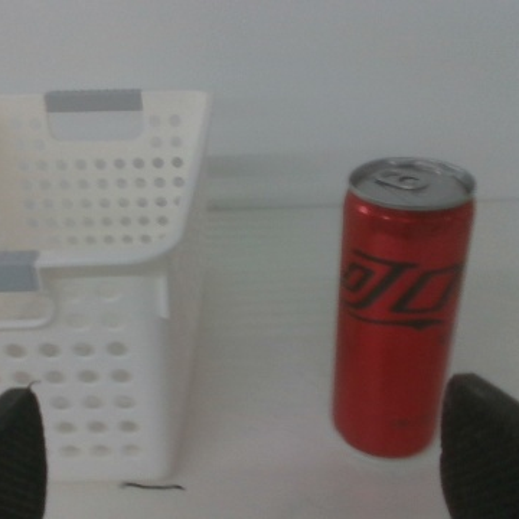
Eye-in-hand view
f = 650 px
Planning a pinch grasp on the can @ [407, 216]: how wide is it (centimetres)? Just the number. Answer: 5.3
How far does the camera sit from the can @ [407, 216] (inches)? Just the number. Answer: 10.4
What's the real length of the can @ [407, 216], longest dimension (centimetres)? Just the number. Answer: 15.3
